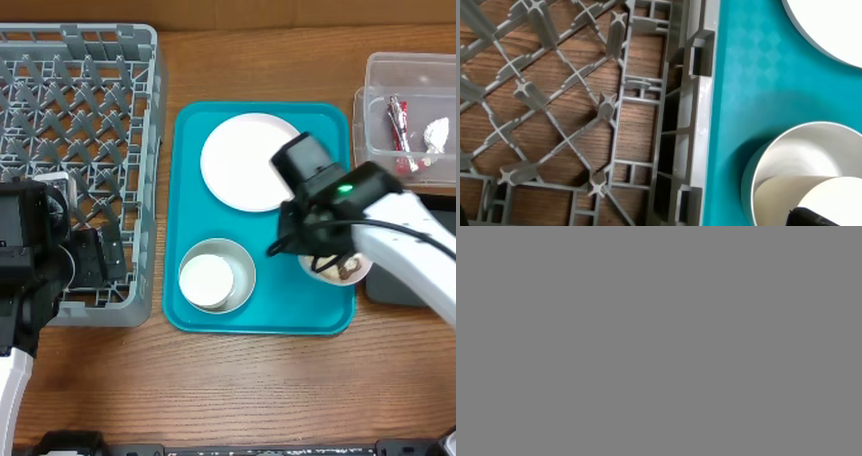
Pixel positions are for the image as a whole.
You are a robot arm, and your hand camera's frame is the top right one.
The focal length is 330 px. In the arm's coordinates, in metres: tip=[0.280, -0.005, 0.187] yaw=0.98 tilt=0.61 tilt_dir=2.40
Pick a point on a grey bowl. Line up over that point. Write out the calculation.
Grey bowl: pixel (790, 148)
Going straight down, the gripper lands at: (603, 176)
Gap right in the image ≈ 0.163 m
Gap up in the image ≈ 0.024 m
Image right, in the arm's axes = (cos(yaw), sin(yaw)) = (cos(0.98), sin(0.98)) = (0.557, 0.830)
Image up, in the arm's axes = (-sin(yaw), cos(yaw)) = (-0.830, 0.557)
Move = gap right * image right + gap up * image up = 0.163 * (0.557, 0.830) + 0.024 * (-0.830, 0.557) = (0.071, 0.149) m
New position = tip + move = (0.280, -0.005) + (0.071, 0.149) = (0.351, 0.144) m
Length of the move = sqrt(0.071^2 + 0.149^2) = 0.165 m
Already lined up (within 0.02 m)? 0.165 >= 0.02, so no
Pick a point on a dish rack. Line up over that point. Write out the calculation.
Dish rack: pixel (504, 71)
Going straight down, the gripper lands at: (603, 176)
Gap right in the image ≈ -0.081 m
Gap up in the image ≈ 0.084 m
Image right, in the arm's axes = (cos(yaw), sin(yaw)) = (cos(0.98), sin(0.98)) = (0.557, 0.830)
Image up, in the arm's axes = (-sin(yaw), cos(yaw)) = (-0.830, 0.557)
Move = gap right * image right + gap up * image up = -0.081 * (0.557, 0.830) + 0.084 * (-0.830, 0.557) = (-0.115, -0.020) m
New position = tip + move = (0.280, -0.005) + (-0.115, -0.020) = (0.165, -0.025) m
Length of the move = sqrt((-0.115)^2 + (-0.020)^2) = 0.117 m
Already lined up (within 0.02 m)? 0.117 >= 0.02, so no
